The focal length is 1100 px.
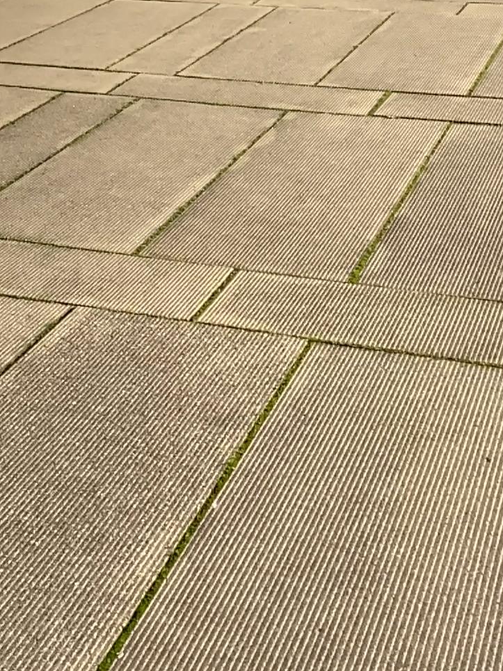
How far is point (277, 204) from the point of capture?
13.1ft

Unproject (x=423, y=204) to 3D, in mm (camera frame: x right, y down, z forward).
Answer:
(617, -472, 3965)

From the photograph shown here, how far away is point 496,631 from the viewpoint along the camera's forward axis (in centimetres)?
206

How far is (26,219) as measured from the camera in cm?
392

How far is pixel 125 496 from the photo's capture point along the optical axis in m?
2.45

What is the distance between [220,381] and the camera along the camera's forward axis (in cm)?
290

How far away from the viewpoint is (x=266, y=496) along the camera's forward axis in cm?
244

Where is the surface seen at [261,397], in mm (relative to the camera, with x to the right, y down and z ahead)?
(26, 158, 2824)

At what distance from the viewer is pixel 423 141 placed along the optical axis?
455 centimetres

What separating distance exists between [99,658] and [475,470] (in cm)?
214

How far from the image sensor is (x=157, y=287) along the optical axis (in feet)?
11.2

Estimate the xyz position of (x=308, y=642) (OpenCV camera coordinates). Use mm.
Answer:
(106, 569, 2037)

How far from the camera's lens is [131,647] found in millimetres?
2051
